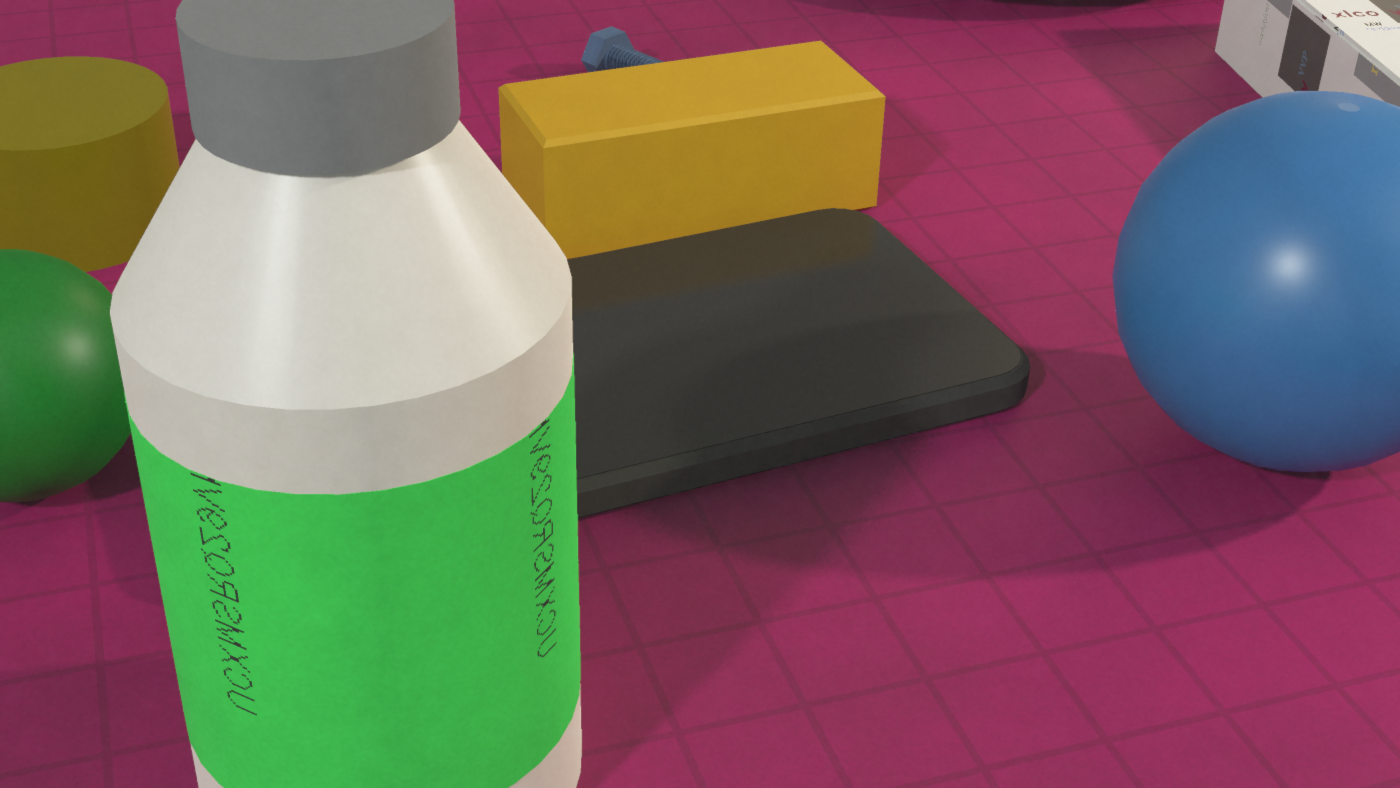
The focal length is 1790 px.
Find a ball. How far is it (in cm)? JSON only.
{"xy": [1272, 282], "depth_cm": 28.5}
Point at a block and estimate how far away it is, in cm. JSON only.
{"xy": [691, 145], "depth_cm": 37.9}
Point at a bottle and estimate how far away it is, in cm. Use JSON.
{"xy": [354, 416], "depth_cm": 19.4}
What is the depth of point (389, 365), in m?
0.19
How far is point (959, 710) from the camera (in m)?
0.27
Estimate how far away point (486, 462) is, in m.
0.20
